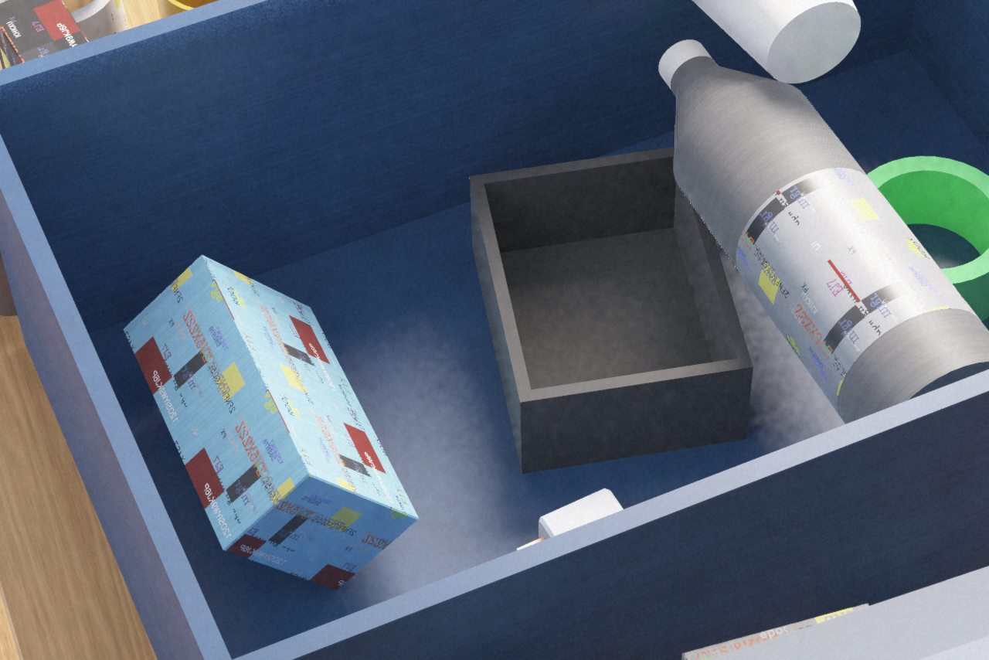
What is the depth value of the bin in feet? 5.0 feet.
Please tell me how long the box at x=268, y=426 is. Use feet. 0.6 feet.
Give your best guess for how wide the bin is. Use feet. 0.5 feet.
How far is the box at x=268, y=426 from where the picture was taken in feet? 4.4 feet.
